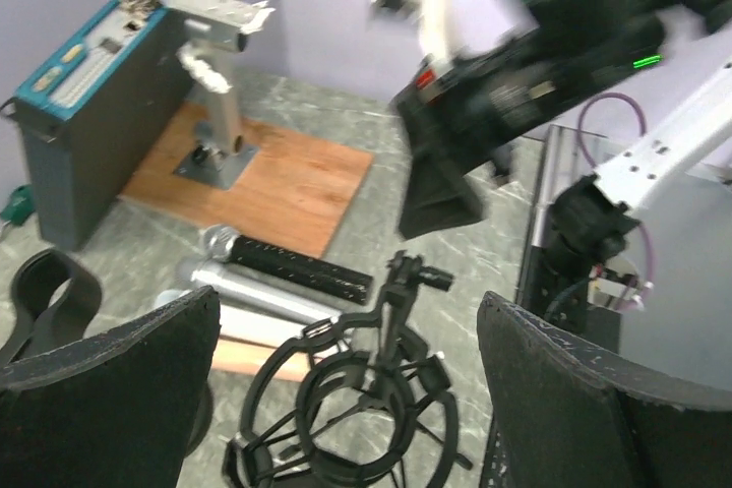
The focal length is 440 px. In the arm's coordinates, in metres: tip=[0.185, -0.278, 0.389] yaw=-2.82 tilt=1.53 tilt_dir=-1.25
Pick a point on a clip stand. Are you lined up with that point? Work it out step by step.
Clip stand: pixel (222, 20)
Where the gripper would land if lowered vertically: (350, 367)
Error right in the picture ≈ -0.144 m
Error up in the picture ≈ 0.375 m
Picture right, in the arm's axes = (cos(yaw), sin(yaw)) = (cos(-2.82), sin(-2.82)) = (-0.949, -0.316)
Picture up, in the arm's axes = (-sin(yaw), cos(yaw)) = (0.316, -0.949)
Move = error right * picture right + error up * picture up = -0.144 * (-0.949, -0.316) + 0.375 * (0.316, -0.949) = (0.255, -0.310) m
Target = tip + move = (0.185, -0.278) + (0.255, -0.310) = (0.440, -0.588) m
Distance to move = sqrt(0.255^2 + (-0.310)^2) = 0.401 m
Lined up (within 0.02 m)? 0.401 >= 0.02, so no
